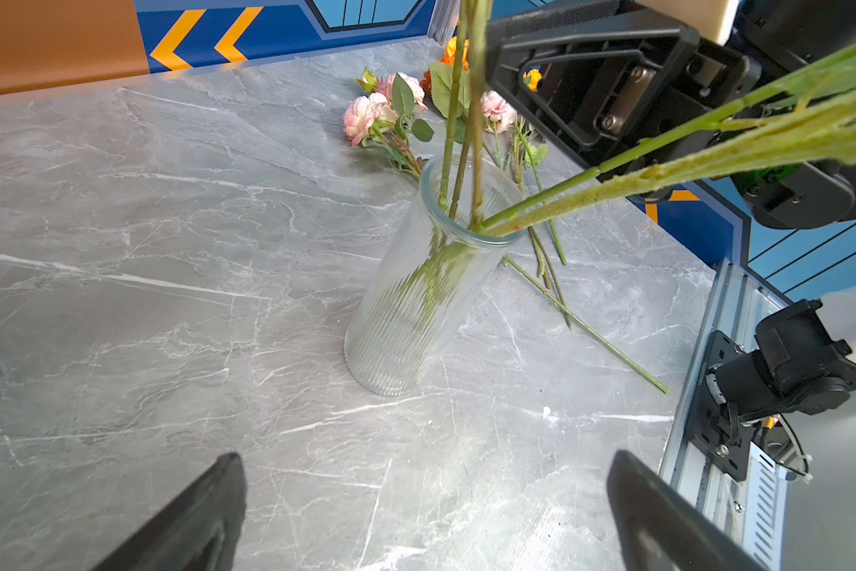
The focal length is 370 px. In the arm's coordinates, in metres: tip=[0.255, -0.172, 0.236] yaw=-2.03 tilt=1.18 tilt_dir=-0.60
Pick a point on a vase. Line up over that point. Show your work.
Vase: pixel (440, 261)
Where the gripper would land: (324, 550)
Error right in the picture ≈ 0.026 m
Error up in the picture ≈ 0.113 m
Picture right, in the arm's axes = (cos(yaw), sin(yaw)) = (cos(-2.03), sin(-2.03)) = (-0.443, -0.896)
Picture up, in the arm's axes = (-sin(yaw), cos(yaw)) = (0.896, -0.443)
Move = error right * picture right + error up * picture up = 0.026 * (-0.443, -0.896) + 0.113 * (0.896, -0.443) = (0.090, -0.073) m
Goal = tip + move = (0.255, -0.172) + (0.090, -0.073) = (0.345, -0.245) m
Distance to move = sqrt(0.090^2 + (-0.073)^2) = 0.116 m
Already lined up (within 0.02 m)? 0.116 >= 0.02, so no
